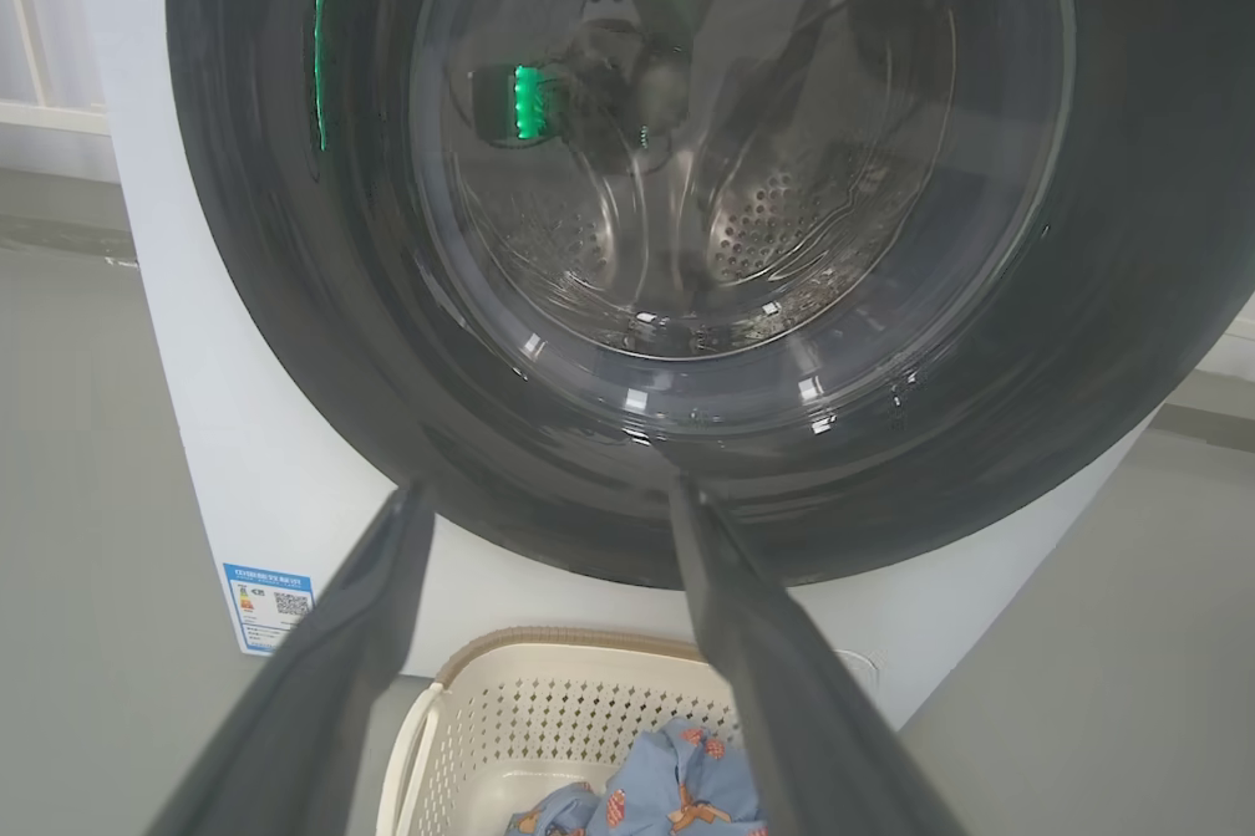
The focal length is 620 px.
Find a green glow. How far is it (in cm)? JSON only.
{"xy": [527, 78], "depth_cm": 29.0}
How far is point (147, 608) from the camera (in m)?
0.552
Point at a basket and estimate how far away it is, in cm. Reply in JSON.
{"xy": [538, 707], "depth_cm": 46.1}
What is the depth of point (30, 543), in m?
0.592
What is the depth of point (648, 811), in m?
0.377
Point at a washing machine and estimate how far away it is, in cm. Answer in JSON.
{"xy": [803, 228], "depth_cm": 32.8}
